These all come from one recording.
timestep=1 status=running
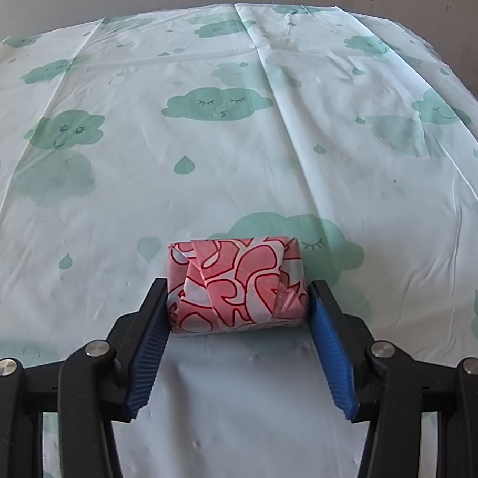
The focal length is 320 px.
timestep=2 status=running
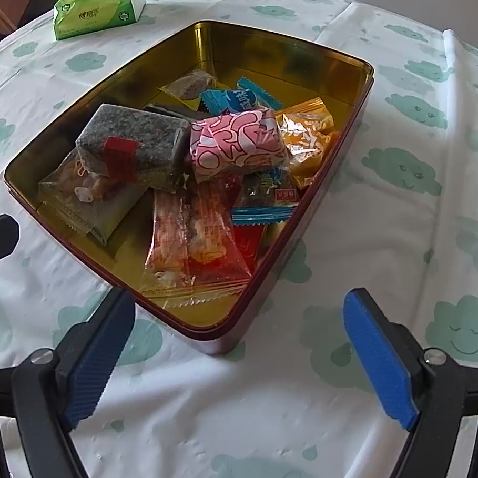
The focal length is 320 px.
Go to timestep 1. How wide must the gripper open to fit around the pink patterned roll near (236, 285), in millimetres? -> 32
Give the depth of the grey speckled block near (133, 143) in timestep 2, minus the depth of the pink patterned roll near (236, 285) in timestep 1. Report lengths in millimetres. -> 57
